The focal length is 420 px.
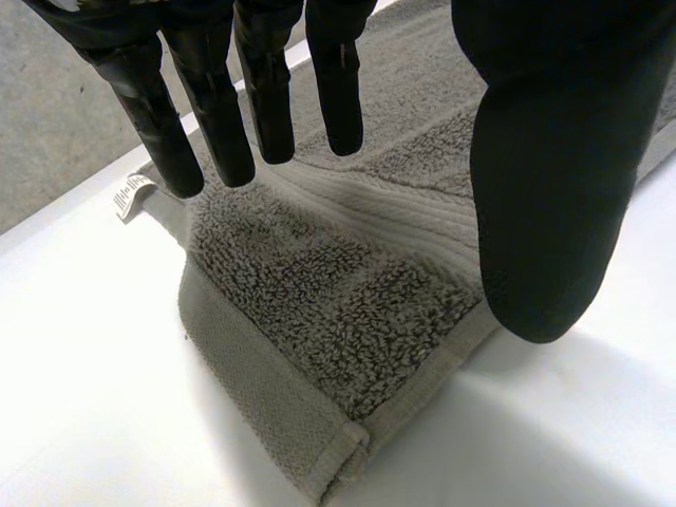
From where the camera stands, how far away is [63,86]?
1.831ft

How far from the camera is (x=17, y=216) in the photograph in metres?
0.569

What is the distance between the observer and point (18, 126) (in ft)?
1.781

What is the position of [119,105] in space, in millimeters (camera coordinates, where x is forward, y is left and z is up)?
(601, 320, 222)

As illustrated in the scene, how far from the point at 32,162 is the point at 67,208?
0.131 meters

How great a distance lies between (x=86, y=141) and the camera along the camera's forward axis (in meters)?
0.589

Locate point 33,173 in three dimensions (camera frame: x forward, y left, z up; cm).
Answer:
(56.6, 42.2, 11.5)

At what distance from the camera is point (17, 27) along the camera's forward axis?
517 millimetres

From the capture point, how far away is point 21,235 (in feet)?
1.612

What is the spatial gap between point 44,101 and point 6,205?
150mm

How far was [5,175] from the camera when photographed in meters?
0.551

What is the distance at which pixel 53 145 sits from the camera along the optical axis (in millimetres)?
570

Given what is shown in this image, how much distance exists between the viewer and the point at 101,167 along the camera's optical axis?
0.607 meters

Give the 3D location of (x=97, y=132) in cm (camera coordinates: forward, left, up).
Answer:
(59.5, 34.9, 18.0)
